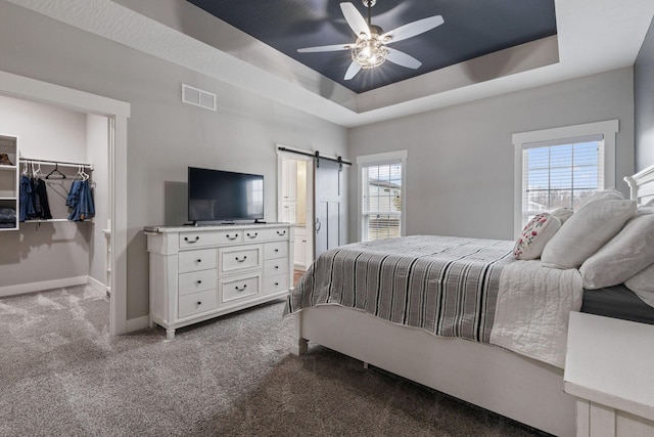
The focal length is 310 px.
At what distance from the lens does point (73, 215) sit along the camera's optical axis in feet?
14.2

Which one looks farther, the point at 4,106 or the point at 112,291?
the point at 4,106

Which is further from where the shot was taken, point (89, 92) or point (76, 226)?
point (76, 226)

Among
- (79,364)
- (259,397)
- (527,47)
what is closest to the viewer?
(259,397)

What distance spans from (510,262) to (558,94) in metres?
2.92

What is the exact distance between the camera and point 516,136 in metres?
3.85

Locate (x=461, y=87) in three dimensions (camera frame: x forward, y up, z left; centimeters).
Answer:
(379, 159, -164)

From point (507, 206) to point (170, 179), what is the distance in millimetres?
3980

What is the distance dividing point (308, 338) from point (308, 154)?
302 cm

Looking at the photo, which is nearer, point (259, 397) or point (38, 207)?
point (259, 397)

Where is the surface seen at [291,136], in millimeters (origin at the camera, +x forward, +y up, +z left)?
(4539, 1191, 514)

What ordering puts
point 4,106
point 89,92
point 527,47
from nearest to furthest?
point 89,92, point 527,47, point 4,106

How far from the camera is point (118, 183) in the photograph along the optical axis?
2.85 metres

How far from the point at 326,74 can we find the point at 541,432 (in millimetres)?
4089

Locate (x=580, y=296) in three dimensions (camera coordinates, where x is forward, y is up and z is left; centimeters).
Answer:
(136, -34, -111)

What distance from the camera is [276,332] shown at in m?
2.90

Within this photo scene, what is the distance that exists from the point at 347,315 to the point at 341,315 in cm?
5

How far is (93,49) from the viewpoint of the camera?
270 cm

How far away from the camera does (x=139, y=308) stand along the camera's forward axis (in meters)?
3.02

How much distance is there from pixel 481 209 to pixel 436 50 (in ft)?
6.72

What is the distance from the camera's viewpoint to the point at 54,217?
436 centimetres

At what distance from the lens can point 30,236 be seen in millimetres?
4168

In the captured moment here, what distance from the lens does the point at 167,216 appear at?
3.22 metres
